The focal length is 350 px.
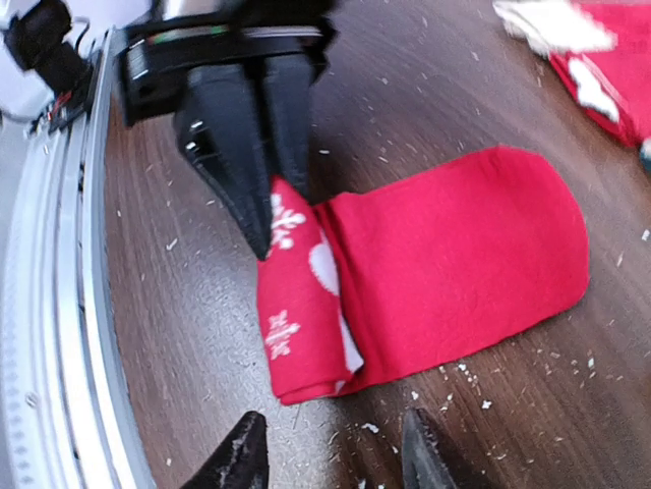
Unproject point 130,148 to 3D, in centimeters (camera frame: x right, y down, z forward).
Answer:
(-16.4, -7.7, 24.4)

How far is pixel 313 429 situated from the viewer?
0.413ft

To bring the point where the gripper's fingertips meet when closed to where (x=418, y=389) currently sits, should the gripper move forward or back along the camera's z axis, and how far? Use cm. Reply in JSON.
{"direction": "forward", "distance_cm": 3.3}

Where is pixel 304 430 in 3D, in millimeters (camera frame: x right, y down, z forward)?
(-10, 77, 126)

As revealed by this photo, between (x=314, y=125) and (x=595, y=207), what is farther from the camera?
(x=314, y=125)

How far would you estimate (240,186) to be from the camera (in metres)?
0.128

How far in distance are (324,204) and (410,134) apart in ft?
0.221

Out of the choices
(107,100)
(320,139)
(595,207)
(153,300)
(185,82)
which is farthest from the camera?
(107,100)

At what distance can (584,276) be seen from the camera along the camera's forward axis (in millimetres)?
119

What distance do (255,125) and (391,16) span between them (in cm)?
20.9

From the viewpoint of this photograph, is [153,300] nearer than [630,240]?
No

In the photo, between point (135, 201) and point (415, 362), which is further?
point (135, 201)

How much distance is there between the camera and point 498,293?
0.128m

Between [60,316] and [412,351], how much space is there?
0.729 ft

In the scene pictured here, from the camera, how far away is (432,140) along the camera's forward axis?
17.8 cm

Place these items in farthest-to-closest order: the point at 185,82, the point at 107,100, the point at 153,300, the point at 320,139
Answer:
1. the point at 107,100
2. the point at 320,139
3. the point at 153,300
4. the point at 185,82

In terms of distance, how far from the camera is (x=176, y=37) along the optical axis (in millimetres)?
106

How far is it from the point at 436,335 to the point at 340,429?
0.054 metres

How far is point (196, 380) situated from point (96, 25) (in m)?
0.656

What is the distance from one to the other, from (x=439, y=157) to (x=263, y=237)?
101mm

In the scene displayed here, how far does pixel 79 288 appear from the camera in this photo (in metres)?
0.189

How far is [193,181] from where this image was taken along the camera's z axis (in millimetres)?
204

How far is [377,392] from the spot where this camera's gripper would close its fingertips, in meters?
0.040

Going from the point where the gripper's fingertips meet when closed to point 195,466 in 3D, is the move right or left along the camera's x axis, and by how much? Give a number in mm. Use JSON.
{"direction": "left", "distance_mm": 63}

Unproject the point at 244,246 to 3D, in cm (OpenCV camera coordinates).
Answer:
(-4.4, 0.2, 17.3)

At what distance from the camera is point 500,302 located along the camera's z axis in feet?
0.417

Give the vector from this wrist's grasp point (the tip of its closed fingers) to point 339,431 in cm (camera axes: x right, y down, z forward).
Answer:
(0.2, 2.1, 3.2)
